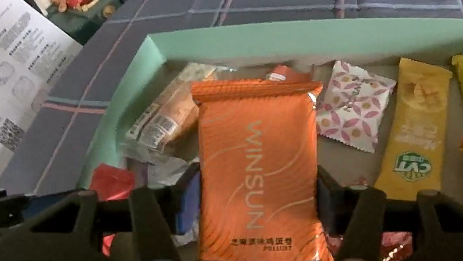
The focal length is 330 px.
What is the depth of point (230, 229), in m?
0.118
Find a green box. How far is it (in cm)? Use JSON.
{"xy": [337, 31], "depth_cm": 28.6}
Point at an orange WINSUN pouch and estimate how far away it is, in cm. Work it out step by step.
Pixel: (260, 168)
Opposite edges: (200, 172), (317, 168)
Span in the image = sqrt((317 - 200)^2 + (172 - 168)^2) = 117 px
Actual span ≈ 4.7 cm
Depth = focal length * actual span / span in the image = 330 * 4.7 / 117 = 13.3 cm
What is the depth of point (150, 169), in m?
0.269
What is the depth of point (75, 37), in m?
0.616
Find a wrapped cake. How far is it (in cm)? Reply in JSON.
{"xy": [165, 119], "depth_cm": 27.3}
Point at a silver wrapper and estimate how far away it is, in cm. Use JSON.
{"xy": [161, 168], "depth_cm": 25.9}
